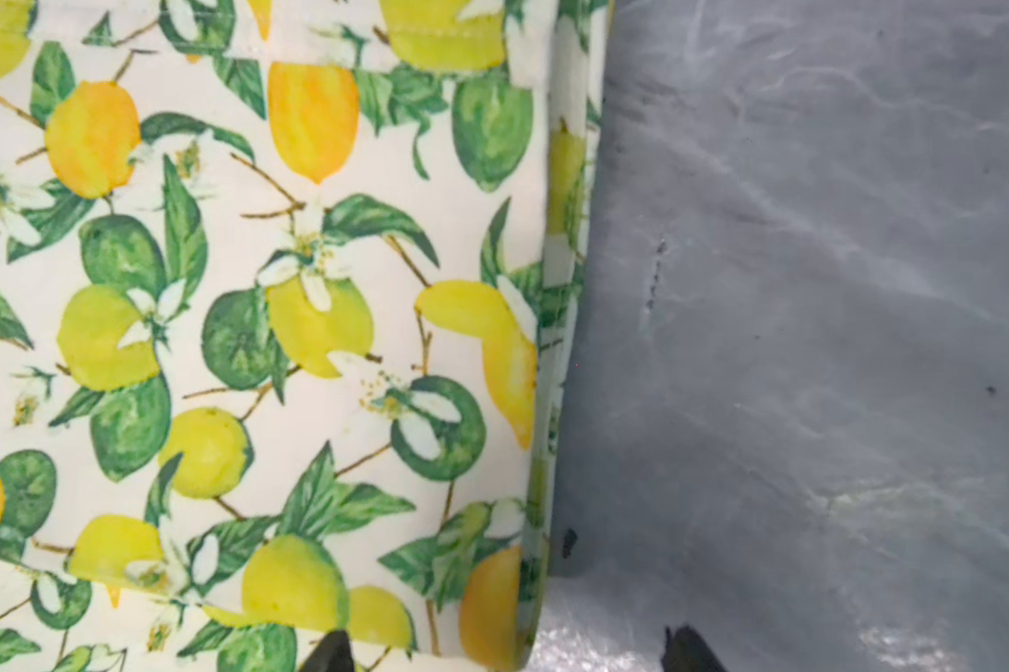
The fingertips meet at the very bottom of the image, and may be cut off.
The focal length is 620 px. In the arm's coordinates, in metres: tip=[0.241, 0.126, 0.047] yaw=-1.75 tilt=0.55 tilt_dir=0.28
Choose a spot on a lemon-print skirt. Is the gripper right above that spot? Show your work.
Lemon-print skirt: pixel (127, 68)
Going straight down, the gripper lands at: (547, 604)
Error right in the picture ≈ -0.087 m
Error up in the picture ≈ 0.098 m
Picture right, in the arm's axes = (cos(yaw), sin(yaw)) = (cos(-1.75), sin(-1.75)) = (-0.178, -0.984)
Picture up, in the arm's axes = (-sin(yaw), cos(yaw)) = (0.984, -0.178)
Move = error right × picture right + error up × picture up = -0.087 × (-0.178, -0.984) + 0.098 × (0.984, -0.178) = (0.112, 0.068) m
New position = tip + move = (0.241, 0.126) + (0.112, 0.068) = (0.353, 0.194) m
Length of the move = √(0.112² + 0.068²) = 0.131 m
Lined up (within 0.02 m)? 0.131 ≥ 0.02, so no
